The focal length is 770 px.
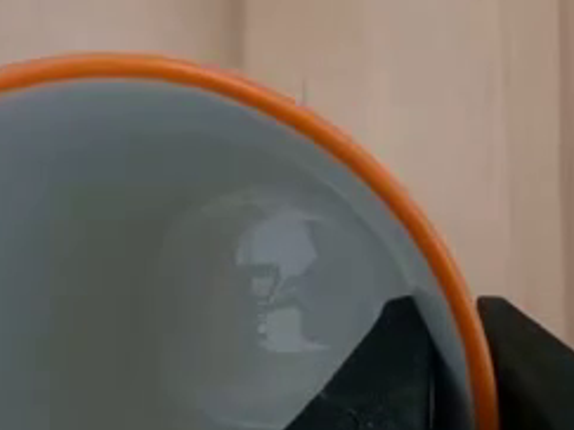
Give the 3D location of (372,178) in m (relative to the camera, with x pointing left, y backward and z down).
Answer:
(-0.010, -0.083, -0.004)

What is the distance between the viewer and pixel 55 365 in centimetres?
13.6

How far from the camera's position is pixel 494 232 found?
10.43 inches

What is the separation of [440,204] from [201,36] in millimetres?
107

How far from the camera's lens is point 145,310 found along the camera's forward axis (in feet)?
0.489

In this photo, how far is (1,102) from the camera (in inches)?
3.84

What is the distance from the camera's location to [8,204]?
0.384 feet

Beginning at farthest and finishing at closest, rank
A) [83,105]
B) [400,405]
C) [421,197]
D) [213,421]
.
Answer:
1. [421,197]
2. [213,421]
3. [83,105]
4. [400,405]

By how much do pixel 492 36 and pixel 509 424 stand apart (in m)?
0.212

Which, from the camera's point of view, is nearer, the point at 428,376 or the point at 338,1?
the point at 428,376

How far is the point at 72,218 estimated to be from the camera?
12.8cm

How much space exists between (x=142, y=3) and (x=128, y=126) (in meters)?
0.193

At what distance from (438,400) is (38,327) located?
7.3cm

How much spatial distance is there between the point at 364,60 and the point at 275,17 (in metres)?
0.037

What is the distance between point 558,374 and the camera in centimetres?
7.7

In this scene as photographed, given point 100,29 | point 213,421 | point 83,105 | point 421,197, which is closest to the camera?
point 83,105

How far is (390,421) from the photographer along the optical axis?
0.069m

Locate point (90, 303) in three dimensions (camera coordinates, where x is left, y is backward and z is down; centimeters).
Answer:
(3.4, -14.0, 1.5)

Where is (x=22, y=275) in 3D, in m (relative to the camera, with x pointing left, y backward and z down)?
(0.041, -0.126, 0.009)

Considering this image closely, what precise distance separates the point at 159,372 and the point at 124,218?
0.110 feet

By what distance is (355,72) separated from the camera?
0.276 meters

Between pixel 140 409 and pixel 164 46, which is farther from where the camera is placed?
pixel 164 46

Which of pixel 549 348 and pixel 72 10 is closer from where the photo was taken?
pixel 549 348
